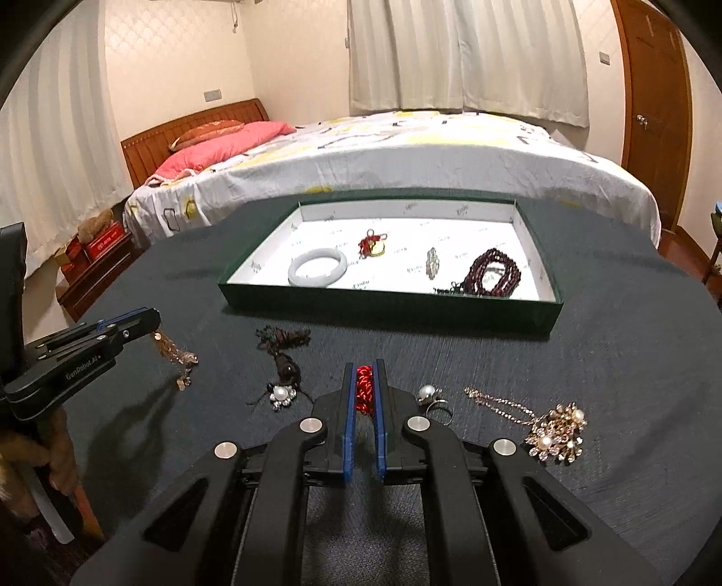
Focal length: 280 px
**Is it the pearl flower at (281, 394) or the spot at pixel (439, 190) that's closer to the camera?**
The pearl flower at (281, 394)

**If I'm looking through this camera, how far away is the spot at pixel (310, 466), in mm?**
About 61 millimetres

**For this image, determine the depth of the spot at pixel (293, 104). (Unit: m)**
About 1.757 metres

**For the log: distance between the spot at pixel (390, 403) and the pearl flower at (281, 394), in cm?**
About 12.8 centimetres

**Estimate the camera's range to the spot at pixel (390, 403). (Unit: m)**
About 0.087 metres

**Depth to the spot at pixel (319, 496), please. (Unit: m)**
About 0.136 metres

